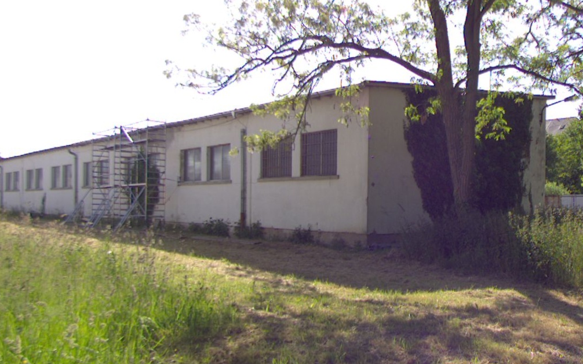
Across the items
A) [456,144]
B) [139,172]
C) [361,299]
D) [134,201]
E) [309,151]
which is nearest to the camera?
[361,299]

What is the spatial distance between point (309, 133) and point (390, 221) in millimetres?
3829

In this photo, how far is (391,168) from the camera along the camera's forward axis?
53.5 ft

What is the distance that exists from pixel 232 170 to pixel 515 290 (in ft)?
45.4

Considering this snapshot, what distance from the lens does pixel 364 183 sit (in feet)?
52.1

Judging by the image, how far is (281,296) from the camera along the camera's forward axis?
840 cm

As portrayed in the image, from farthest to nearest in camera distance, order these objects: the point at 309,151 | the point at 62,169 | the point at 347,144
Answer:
the point at 62,169 → the point at 309,151 → the point at 347,144

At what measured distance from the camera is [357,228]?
16055 millimetres

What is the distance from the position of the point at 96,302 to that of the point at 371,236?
36.0 ft

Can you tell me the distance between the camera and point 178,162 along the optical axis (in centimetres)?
2500

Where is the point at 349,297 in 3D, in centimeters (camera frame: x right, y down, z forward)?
(83, 159, 814)

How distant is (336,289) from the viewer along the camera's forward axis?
9035mm

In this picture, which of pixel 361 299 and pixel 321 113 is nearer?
pixel 361 299

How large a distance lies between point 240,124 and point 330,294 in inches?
527

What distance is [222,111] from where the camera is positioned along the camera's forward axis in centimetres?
2142

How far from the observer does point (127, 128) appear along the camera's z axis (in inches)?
1085

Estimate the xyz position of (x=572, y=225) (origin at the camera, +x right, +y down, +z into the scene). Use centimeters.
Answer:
(564, 83, 1087)

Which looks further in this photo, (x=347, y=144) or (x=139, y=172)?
(x=139, y=172)

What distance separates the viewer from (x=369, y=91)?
625 inches

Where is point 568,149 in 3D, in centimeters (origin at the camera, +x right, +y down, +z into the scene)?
(3602, -423, 7097)

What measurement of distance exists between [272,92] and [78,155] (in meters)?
22.6

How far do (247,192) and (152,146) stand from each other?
813cm

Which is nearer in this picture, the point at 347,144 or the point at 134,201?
the point at 347,144
